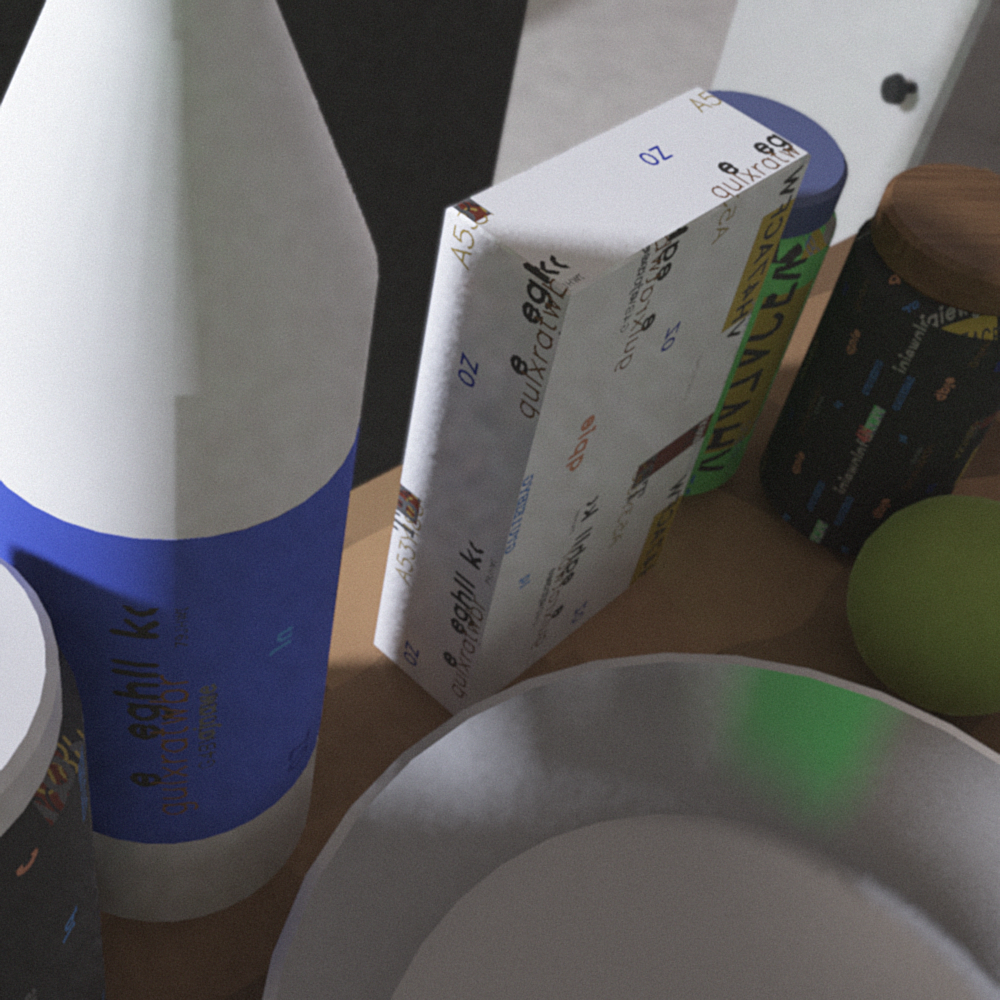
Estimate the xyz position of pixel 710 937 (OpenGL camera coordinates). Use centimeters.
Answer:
(5.7, -11.8, -38.1)

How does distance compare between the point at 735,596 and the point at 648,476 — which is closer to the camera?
the point at 648,476

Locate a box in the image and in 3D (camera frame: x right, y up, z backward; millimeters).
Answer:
(573, 383), at (17, 27, -332)

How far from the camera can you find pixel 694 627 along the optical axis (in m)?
0.461

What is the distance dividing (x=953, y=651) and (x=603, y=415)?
13.6 cm

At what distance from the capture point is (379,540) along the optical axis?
46.4 cm

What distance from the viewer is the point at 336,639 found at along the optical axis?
433mm

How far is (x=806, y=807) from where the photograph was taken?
405 millimetres

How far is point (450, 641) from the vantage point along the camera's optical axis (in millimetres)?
402

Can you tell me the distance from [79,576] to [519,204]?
0.426 ft

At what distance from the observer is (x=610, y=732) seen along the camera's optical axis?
1.287 ft

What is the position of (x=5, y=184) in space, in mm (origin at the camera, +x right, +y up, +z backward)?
(-79, 50, -225)

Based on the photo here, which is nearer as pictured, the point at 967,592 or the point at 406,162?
the point at 967,592

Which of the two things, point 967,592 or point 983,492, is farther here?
point 983,492

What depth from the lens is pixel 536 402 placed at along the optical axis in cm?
32.7

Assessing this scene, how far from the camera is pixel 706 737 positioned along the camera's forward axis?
40.0 cm

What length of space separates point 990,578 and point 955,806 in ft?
0.220

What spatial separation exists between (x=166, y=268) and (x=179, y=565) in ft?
0.207
